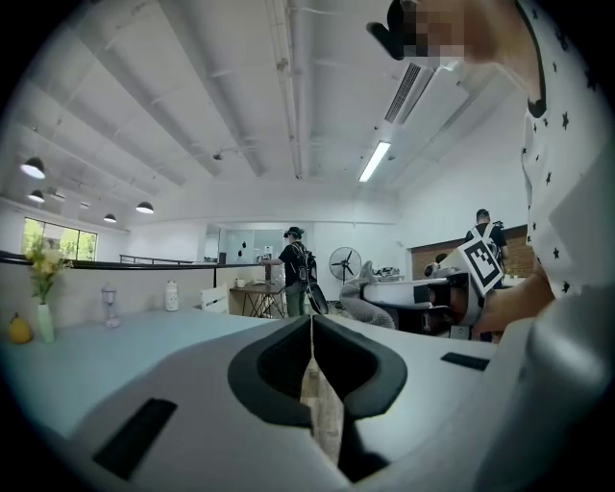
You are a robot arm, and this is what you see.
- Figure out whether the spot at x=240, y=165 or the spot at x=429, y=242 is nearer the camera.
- Looks like the spot at x=429, y=242.
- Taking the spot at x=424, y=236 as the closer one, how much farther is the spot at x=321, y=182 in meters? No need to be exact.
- The spot at x=321, y=182 sits 1.0 m further back.
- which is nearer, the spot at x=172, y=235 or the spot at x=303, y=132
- That's the spot at x=303, y=132.
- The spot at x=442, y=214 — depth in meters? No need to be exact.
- That's 2.4 m.
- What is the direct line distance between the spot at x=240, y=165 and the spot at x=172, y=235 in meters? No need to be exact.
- Around 3.2 m.
